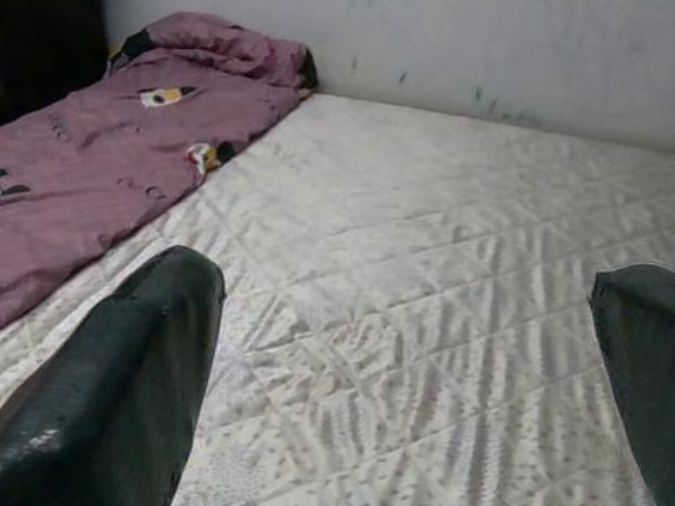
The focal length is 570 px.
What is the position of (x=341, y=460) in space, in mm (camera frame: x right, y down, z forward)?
(3, 192, 529)

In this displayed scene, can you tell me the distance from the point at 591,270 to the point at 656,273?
797 millimetres

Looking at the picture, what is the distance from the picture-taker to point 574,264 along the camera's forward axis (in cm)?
83.0

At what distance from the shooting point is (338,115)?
1278mm

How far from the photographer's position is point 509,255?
2.758ft

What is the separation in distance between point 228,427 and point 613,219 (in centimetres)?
73.7

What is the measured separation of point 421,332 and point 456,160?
528mm

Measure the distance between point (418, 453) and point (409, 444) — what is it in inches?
0.46

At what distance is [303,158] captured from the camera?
3.549 ft

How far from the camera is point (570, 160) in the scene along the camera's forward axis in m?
1.16

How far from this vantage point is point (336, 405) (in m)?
0.58

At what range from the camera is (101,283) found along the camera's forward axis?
73.3 cm

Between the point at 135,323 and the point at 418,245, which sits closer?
the point at 135,323

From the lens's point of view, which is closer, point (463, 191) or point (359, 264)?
point (359, 264)

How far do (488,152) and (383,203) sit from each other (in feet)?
1.12

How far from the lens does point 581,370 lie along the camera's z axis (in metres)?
0.65

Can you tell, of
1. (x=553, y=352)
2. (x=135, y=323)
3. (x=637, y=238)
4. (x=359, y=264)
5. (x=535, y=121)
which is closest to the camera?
(x=135, y=323)

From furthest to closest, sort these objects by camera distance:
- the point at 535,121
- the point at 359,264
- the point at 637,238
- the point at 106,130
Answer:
the point at 535,121, the point at 106,130, the point at 637,238, the point at 359,264

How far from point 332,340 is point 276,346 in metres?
0.07

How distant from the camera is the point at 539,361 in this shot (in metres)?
0.65

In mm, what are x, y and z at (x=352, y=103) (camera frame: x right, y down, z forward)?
(35, -352, 1354)

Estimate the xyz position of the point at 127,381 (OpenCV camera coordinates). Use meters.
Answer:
(-0.023, 0.014, 0.064)

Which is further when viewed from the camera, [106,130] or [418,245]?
[106,130]
